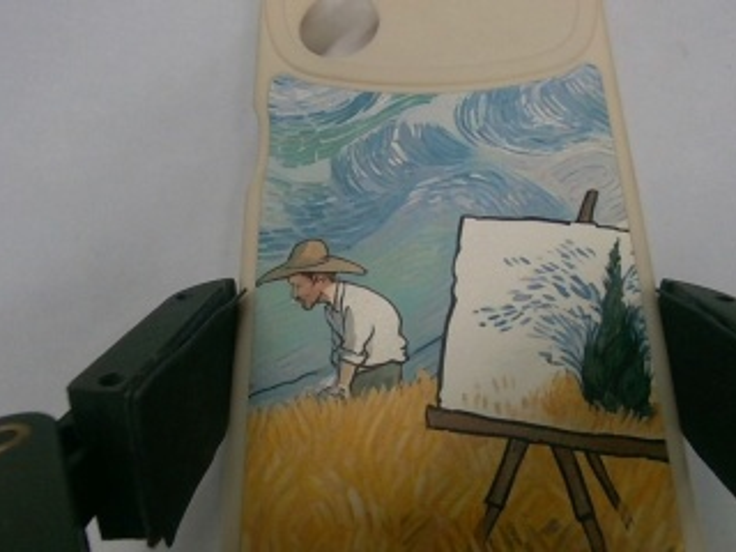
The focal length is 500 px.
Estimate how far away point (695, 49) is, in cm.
12.5
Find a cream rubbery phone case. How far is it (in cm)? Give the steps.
Position in the image: (456, 412)
Edges: (242, 276), (652, 276)
Apparent size = 652 − 242 = 410 px
Real size ≈ 7.0 cm
Depth = focal length × real size ÷ apparent size = 500 × 7.0 ÷ 410 = 8.5 cm
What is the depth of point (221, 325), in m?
0.080
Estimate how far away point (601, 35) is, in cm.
11.3
